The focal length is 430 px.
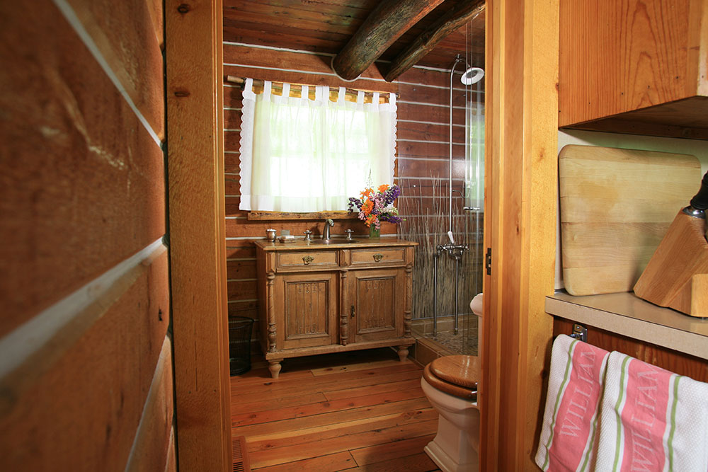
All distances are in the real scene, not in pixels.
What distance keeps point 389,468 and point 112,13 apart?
203 cm

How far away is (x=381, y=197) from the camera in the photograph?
11.1ft

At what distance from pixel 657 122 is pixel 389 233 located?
2.52 metres

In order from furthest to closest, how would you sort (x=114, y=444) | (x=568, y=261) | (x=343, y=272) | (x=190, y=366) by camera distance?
(x=343, y=272), (x=568, y=261), (x=190, y=366), (x=114, y=444)

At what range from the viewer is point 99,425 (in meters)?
0.29

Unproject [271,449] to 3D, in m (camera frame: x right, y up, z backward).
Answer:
(-0.40, -1.04, -2.08)

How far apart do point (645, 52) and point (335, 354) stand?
289 cm

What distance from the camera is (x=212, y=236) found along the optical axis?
0.94 m

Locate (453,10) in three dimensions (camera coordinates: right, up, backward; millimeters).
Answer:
(633, 1437, -2711)

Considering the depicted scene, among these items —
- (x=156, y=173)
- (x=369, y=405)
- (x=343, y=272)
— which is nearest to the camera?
(x=156, y=173)

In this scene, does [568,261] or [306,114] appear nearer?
[568,261]

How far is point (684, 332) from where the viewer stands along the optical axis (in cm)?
90

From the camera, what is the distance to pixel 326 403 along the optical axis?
102 inches

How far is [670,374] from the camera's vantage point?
2.88 feet

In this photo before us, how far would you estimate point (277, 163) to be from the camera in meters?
3.32

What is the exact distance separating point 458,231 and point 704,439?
2564 mm

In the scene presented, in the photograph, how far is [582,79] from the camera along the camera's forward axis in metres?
1.16

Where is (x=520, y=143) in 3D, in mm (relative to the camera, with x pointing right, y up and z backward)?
(465, 260, -1192)

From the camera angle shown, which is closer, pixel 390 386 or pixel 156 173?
pixel 156 173

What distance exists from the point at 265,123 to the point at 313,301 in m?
1.40

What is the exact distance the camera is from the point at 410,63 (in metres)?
3.34

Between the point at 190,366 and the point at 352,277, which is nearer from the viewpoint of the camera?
the point at 190,366

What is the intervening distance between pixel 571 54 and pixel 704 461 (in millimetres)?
1011
